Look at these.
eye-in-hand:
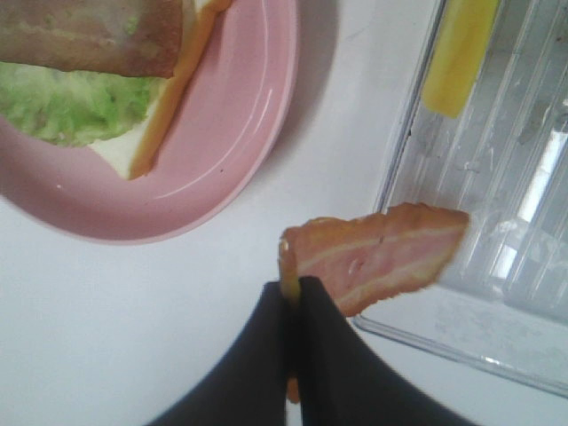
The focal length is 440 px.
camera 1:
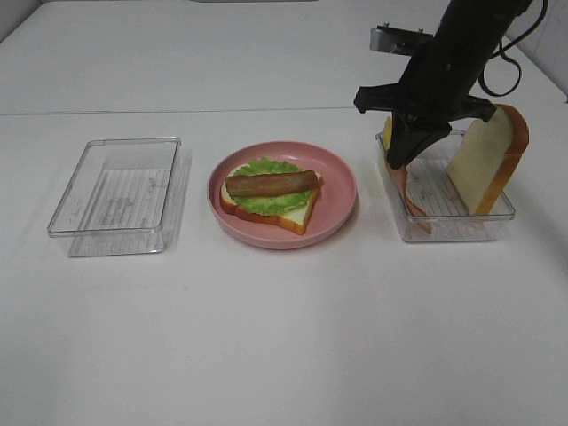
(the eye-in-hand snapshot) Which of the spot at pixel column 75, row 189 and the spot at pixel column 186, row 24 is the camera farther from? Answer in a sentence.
Ranking the spot at pixel column 75, row 189 and the spot at pixel column 186, row 24 by depth, the farther comes out as the spot at pixel column 75, row 189.
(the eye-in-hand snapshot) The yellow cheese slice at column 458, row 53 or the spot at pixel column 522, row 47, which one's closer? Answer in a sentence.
Depth-wise, of the spot at pixel column 522, row 47 and the yellow cheese slice at column 458, row 53, the nearer is the yellow cheese slice at column 458, row 53.
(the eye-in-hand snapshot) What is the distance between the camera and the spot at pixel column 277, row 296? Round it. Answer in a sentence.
Relative to the camera, the spot at pixel column 277, row 296 sits at a depth of 11 cm.
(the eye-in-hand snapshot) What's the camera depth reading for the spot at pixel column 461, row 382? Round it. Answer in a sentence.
The spot at pixel column 461, row 382 is at a depth of 24 cm.
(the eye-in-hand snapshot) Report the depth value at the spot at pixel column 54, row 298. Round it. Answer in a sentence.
Seen from the camera, the spot at pixel column 54, row 298 lies at a depth of 29 cm.
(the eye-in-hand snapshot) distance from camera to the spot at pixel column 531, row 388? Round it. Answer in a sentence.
The spot at pixel column 531, row 388 lies at roughly 23 cm from the camera.
